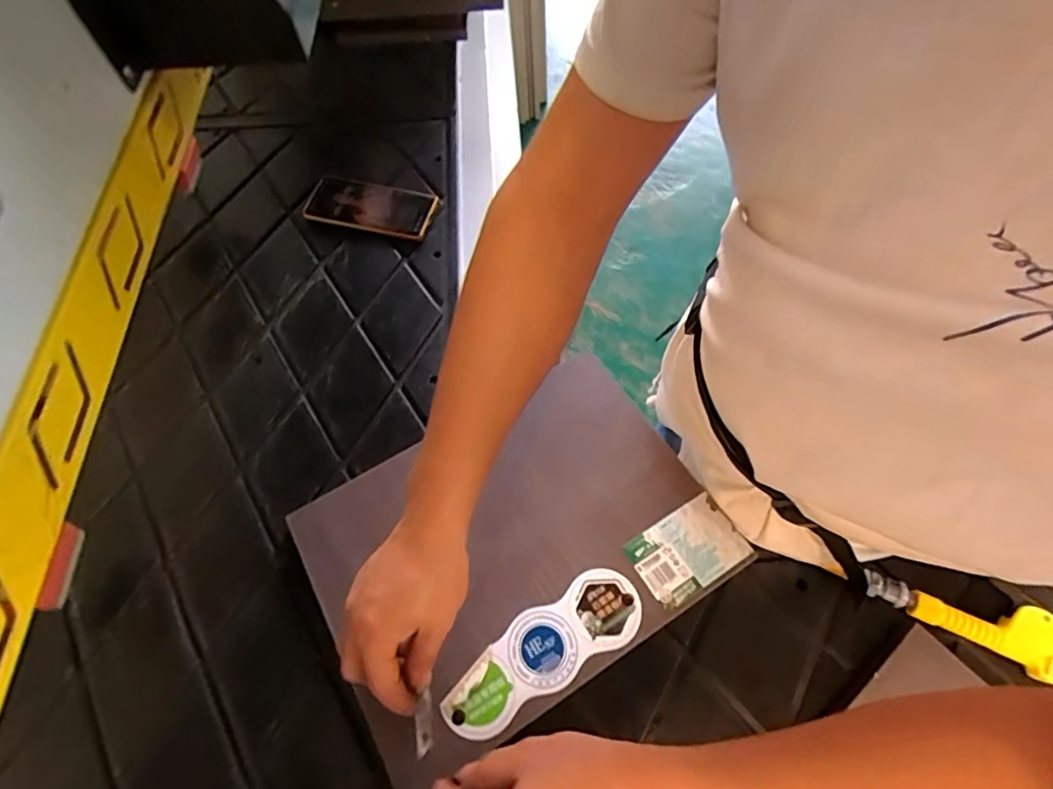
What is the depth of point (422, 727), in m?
0.398
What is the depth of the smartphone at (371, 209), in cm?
69.4
